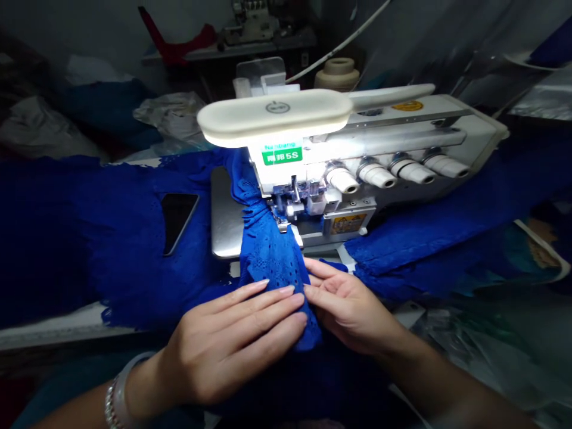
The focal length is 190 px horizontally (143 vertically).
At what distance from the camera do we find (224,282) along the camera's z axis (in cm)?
28.9

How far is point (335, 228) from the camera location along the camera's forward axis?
0.896 feet

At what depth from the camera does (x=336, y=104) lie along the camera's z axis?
9.6 cm

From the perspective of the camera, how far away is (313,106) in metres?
0.095

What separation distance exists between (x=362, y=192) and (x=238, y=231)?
0.556 feet

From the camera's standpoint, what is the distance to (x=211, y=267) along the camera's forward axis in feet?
0.985

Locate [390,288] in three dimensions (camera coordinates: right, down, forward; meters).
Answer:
(0.146, 0.137, 0.264)

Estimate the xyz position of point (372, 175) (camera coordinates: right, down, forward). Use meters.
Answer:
(0.079, -0.047, 0.173)

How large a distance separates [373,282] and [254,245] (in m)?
0.192

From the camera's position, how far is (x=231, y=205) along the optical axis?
26.8cm

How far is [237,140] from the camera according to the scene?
0.089 metres

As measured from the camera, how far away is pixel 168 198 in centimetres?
39.3

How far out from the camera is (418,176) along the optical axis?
0.165 meters

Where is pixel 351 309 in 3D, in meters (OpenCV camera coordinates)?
(0.057, 0.112, 0.165)

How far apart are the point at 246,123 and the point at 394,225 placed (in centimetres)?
27.6

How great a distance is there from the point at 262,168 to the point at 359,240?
0.215 meters

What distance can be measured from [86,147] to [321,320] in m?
2.107

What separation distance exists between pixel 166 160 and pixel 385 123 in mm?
539

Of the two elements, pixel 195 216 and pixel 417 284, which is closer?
pixel 417 284
